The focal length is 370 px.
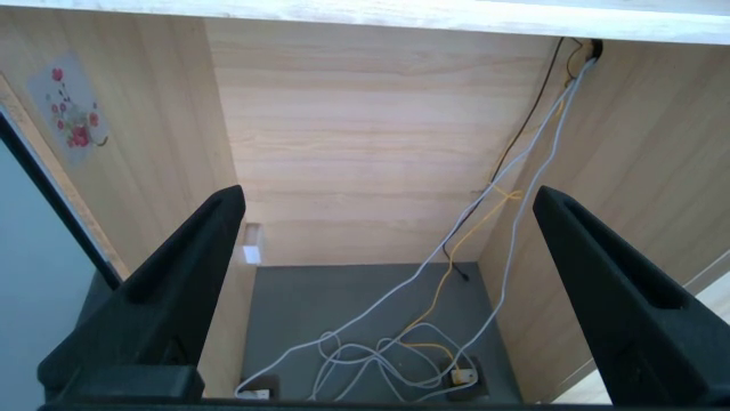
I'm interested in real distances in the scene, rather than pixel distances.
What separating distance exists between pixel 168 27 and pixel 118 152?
0.750 feet

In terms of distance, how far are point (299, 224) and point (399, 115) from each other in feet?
1.321

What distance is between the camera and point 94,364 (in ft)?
0.227

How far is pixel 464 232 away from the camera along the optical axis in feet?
3.693

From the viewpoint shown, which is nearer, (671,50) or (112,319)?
(112,319)

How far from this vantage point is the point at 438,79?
0.776 metres

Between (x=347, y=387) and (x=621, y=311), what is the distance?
97.6 centimetres

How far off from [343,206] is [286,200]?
14.7cm

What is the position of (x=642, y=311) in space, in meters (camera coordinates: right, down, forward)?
(0.060, 0.020, 0.084)

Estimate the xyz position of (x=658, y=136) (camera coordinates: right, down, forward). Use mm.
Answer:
(464, -128, 609)

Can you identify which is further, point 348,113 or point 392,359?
point 392,359

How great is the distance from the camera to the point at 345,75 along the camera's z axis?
0.750 meters

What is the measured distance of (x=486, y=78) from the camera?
78.6cm

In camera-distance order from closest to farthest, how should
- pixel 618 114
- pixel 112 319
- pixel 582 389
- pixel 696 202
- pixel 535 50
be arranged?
pixel 112 319
pixel 696 202
pixel 618 114
pixel 535 50
pixel 582 389

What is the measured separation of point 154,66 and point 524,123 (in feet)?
2.438

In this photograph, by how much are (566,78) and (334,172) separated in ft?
1.748

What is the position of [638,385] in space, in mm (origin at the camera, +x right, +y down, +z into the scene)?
(61, 37, 87)

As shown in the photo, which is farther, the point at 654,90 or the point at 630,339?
the point at 654,90

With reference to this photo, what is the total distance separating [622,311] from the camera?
91mm

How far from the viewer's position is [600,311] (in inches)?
3.89

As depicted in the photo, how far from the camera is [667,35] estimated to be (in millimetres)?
247

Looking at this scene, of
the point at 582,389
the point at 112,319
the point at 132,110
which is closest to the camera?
the point at 112,319

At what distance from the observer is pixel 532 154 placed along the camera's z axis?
928mm
